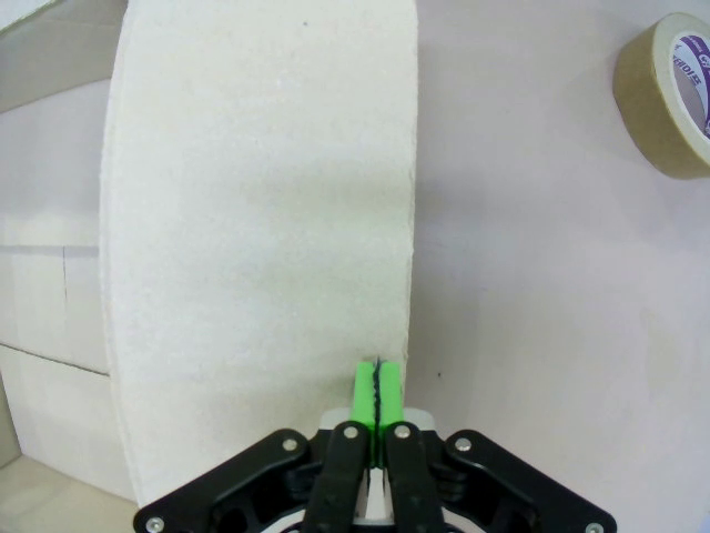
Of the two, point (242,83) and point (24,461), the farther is point (24,461).
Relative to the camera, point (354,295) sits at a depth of 14 cm.
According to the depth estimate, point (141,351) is 15 cm from the camera.
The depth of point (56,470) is 29 cm.
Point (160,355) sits 15 cm from the camera.
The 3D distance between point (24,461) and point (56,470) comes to 5 cm.
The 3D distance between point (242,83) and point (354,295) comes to 9 cm.
